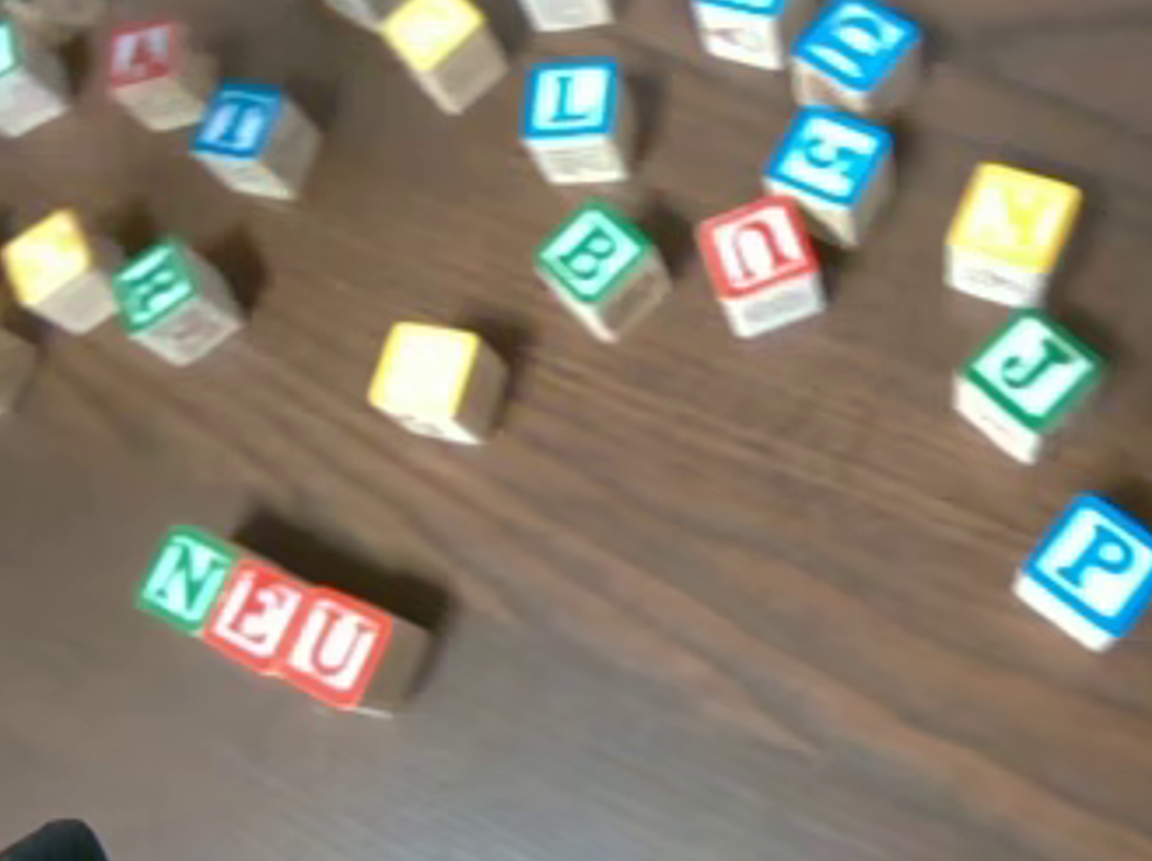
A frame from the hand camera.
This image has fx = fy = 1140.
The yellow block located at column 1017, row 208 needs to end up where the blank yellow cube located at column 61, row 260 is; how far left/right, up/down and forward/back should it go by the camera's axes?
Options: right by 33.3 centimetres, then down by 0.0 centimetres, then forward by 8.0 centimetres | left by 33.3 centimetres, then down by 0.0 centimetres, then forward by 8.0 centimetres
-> left by 33.3 centimetres, then down by 0.0 centimetres, then forward by 8.0 centimetres
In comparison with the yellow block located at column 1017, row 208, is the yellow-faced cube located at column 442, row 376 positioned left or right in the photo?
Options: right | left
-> left
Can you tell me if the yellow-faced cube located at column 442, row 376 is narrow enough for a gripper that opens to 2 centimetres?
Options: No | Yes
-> No
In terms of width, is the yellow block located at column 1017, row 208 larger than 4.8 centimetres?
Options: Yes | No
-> No
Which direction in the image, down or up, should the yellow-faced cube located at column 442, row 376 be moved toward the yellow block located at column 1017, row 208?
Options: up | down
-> up
